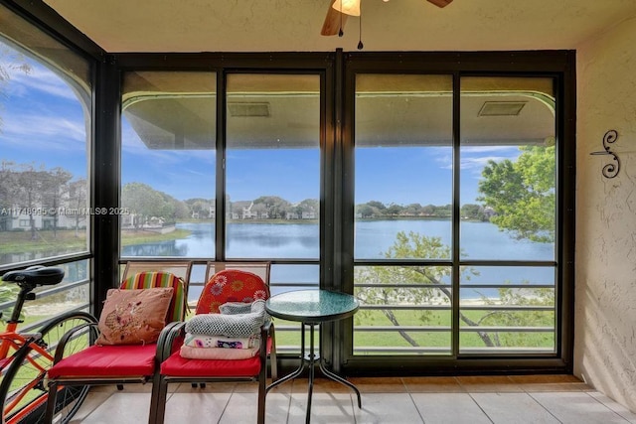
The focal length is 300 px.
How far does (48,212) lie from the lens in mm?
2059

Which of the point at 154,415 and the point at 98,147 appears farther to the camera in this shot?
the point at 98,147

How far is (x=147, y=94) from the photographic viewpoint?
8.51 feet

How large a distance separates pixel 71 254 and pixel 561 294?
403cm

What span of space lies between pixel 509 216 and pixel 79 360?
3330 mm

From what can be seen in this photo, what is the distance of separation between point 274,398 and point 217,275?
3.27 feet

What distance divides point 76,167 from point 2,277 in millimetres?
926

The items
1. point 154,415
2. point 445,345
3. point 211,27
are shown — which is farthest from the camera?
point 445,345

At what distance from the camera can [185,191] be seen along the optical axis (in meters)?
2.61

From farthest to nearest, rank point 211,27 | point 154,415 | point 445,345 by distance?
1. point 445,345
2. point 211,27
3. point 154,415

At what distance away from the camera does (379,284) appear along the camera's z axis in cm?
270

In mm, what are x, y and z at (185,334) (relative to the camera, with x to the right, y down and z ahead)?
(-901, 830, 2018)

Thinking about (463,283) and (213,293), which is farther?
(463,283)

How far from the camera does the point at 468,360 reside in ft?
8.34

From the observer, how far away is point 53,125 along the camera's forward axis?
81.9 inches

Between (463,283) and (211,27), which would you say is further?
(463,283)

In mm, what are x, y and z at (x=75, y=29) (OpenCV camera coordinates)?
(-1801, -1355, 2201)

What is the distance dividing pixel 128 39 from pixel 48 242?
1.64 meters

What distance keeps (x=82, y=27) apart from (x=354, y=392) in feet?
11.1

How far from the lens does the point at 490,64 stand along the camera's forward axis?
2527mm

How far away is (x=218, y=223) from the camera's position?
2.56 metres

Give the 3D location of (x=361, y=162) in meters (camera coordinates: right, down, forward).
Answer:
(0.38, -0.43, 2.60)

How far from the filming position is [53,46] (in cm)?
212
